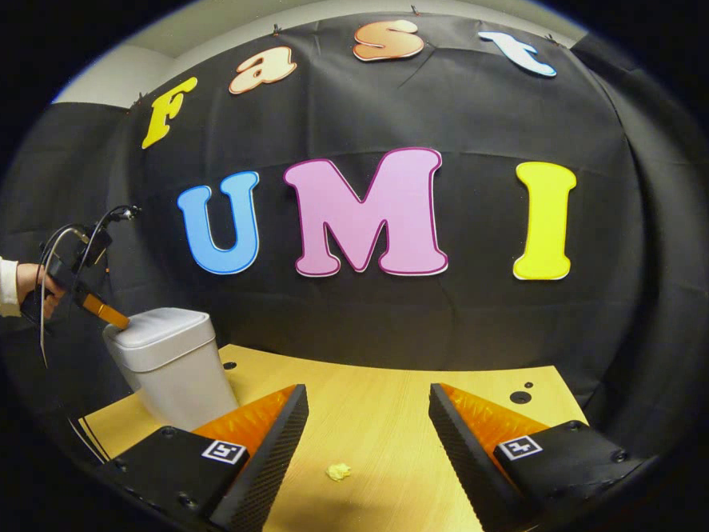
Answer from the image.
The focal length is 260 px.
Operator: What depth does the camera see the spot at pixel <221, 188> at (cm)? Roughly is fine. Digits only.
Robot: 65
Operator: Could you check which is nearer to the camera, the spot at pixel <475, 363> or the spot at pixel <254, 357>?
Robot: spot at pixel <475, 363>
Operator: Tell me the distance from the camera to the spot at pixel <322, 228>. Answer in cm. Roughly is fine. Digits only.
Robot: 59
